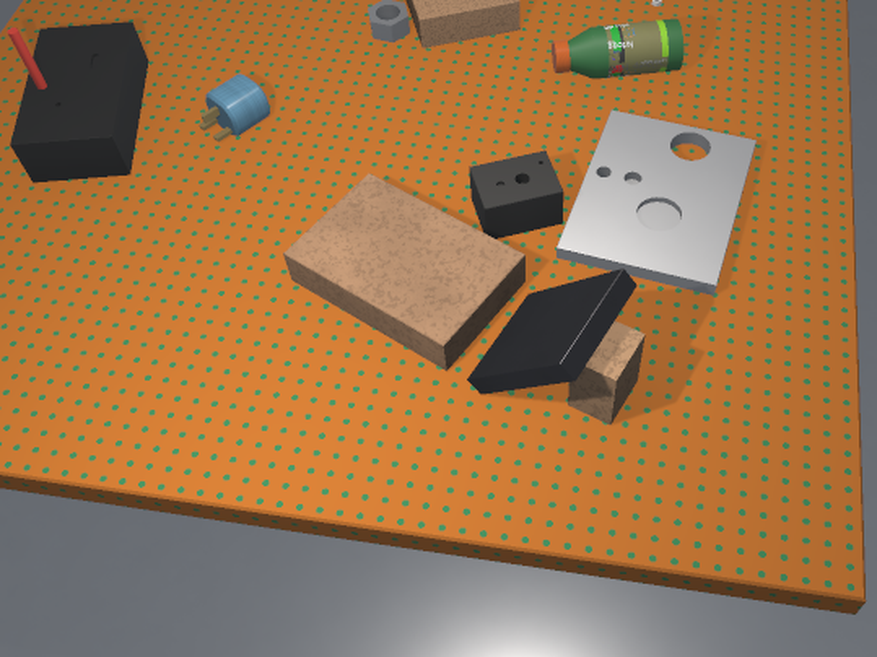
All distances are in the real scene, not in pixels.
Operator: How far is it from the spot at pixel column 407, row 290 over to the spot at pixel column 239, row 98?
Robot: ~11.1 inches
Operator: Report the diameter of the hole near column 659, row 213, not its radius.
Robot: ~1.6 inches
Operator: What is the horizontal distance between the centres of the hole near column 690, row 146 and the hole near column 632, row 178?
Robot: ~2.7 inches
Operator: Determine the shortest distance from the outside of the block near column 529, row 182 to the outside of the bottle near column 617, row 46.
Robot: ~5.1 inches
